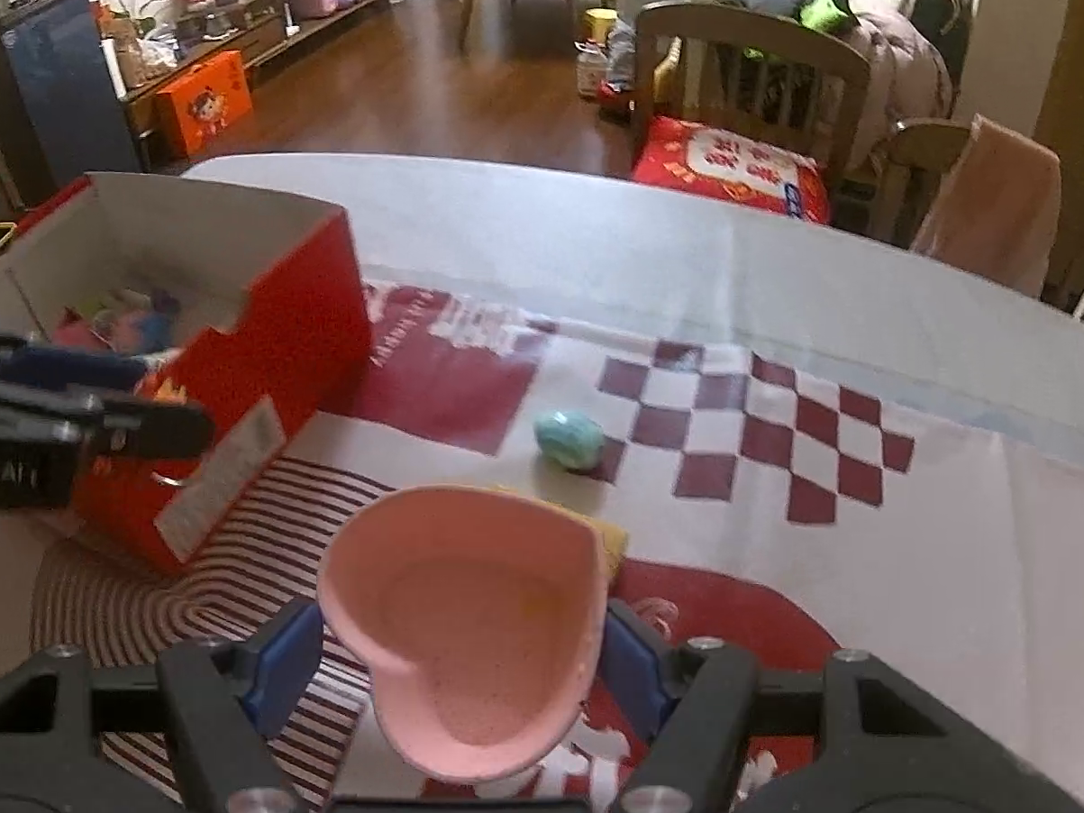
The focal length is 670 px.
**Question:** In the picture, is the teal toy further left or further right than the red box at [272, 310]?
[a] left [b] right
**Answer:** b

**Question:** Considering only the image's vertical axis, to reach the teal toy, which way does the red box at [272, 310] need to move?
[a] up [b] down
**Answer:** b

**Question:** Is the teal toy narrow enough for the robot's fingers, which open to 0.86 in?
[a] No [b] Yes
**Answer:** a

